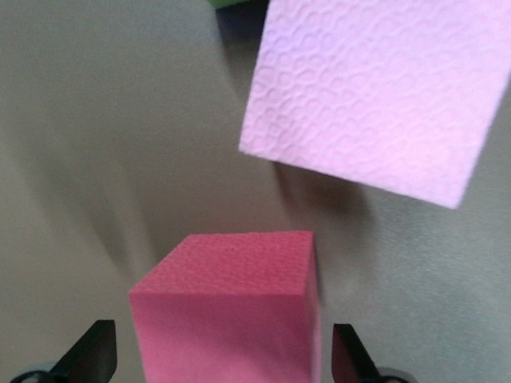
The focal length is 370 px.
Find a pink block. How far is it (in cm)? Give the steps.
Location: (387, 76)
Endpoints: (264, 27), (504, 90)
Size in the image = √((504 − 264)² + (90 − 27)²) = 248 px
Actual size ≈ 6.0 cm
Depth = focal length × actual size ÷ size in the image = 370 × 6.0 ÷ 248 = 9.0 cm
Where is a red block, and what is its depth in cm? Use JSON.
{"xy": [227, 323], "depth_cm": 11.8}
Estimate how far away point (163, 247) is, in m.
0.184
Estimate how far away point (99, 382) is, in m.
0.135
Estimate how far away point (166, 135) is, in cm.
17.1
